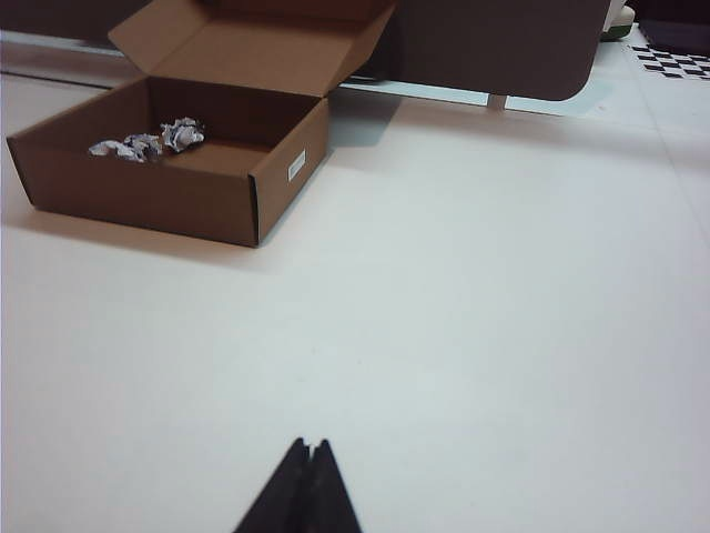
> Please determine whether the box @ [168, 190] is closer to the camera than the spot at [85, 499].
Nope
> What depth would a depth sensor at the camera report for the spot at [141, 252]?
38.4 cm
> Need the farther of the spot at [266, 94] and the spot at [681, 466] from the camera.
The spot at [266, 94]
> Work out how far the spot at [681, 74] is from the camera's viewpoint.
85.8 cm
> Can you tell me which is farther away, the spot at [544, 114] or the spot at [92, 134]?
The spot at [544, 114]
> How far is the spot at [681, 466] to the box @ [168, 190]?
36.8 cm
> Not the pixel distance, the real one: how far is the spot at [92, 134] from the spot at [85, 499]?
36.0 cm
> Measure the straight-line distance from the spot at [141, 252] to the spot at [681, 74].
91.0 cm
